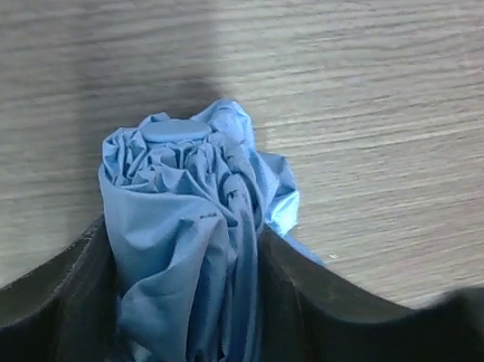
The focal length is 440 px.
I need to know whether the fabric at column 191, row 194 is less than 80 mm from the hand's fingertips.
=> yep
